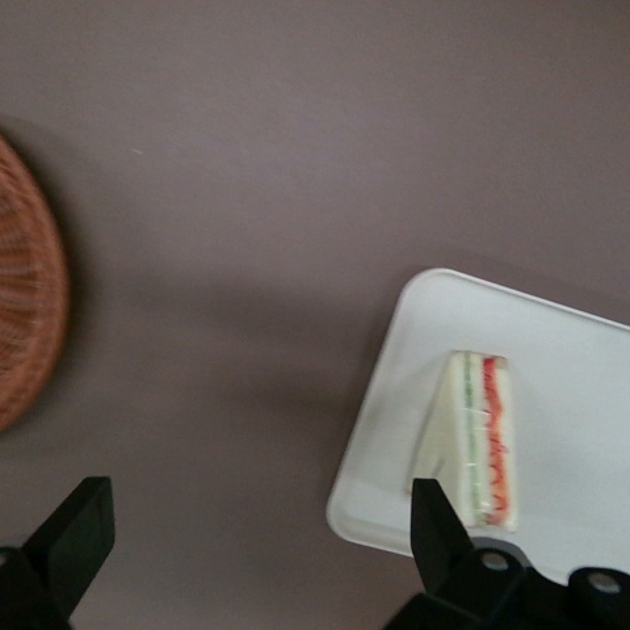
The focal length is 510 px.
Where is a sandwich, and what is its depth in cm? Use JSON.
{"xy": [478, 440], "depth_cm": 38.3}
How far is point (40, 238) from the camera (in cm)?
36.4
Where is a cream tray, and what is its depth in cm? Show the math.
Location: (629, 420)
Endpoints: (518, 545), (591, 315)
Apparent span = √((591 - 518)² + (545 - 315)²) = 241 px
Real span ≈ 22.7 cm
Distance = focal length · real span / apparent span = 510 · 22.7 / 241 = 48.0 cm
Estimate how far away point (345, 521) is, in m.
0.47
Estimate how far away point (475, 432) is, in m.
0.39
